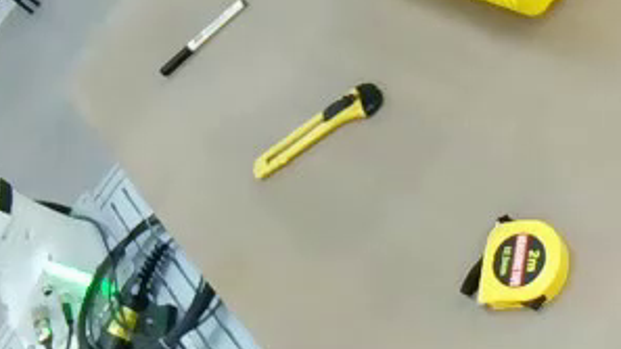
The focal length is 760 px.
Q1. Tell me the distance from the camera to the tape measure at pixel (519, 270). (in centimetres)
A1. 49.7 centimeters

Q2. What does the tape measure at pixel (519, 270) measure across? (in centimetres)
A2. 6.0 centimeters

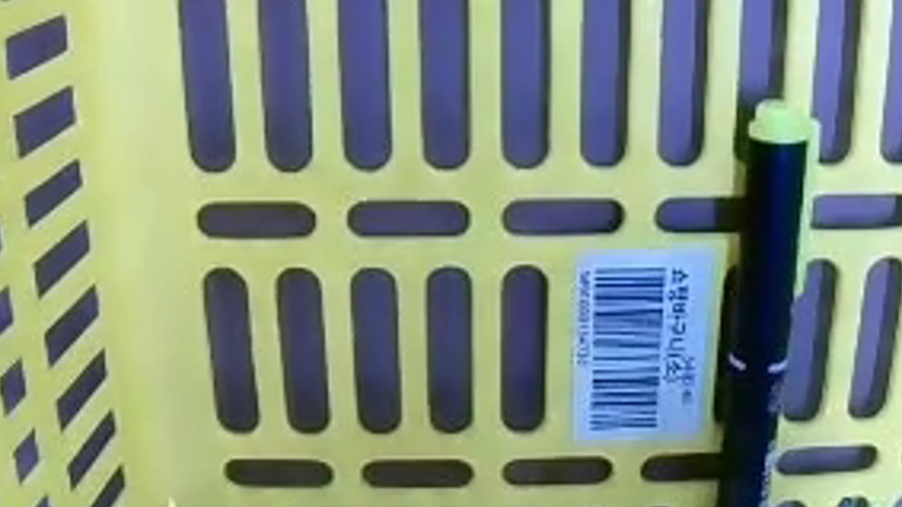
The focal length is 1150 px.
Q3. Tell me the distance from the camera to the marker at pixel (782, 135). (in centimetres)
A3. 18.8 centimeters

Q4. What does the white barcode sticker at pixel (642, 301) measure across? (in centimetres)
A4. 2.5 centimeters

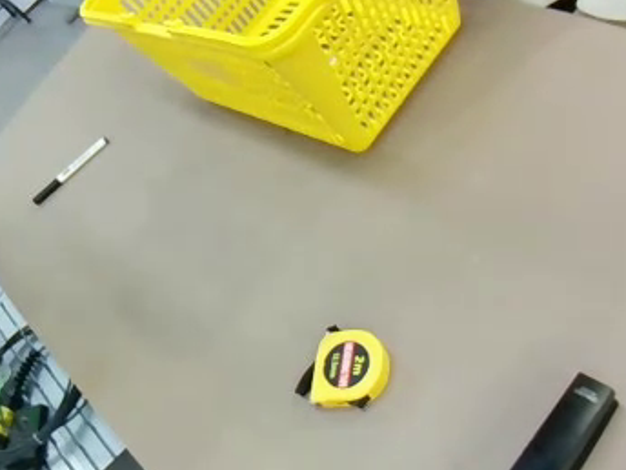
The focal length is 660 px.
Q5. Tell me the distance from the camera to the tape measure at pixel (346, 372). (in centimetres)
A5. 49.9 centimeters

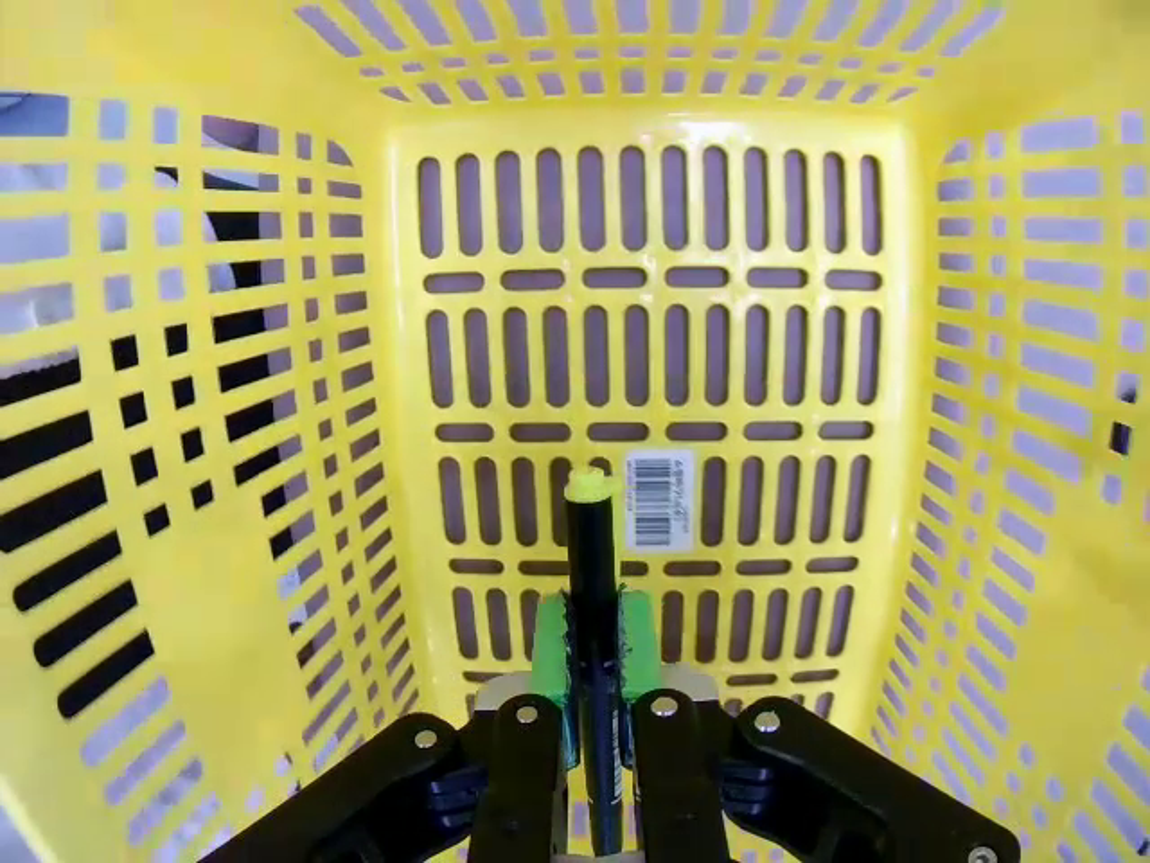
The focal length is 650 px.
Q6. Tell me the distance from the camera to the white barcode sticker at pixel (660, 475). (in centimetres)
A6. 22.9 centimeters

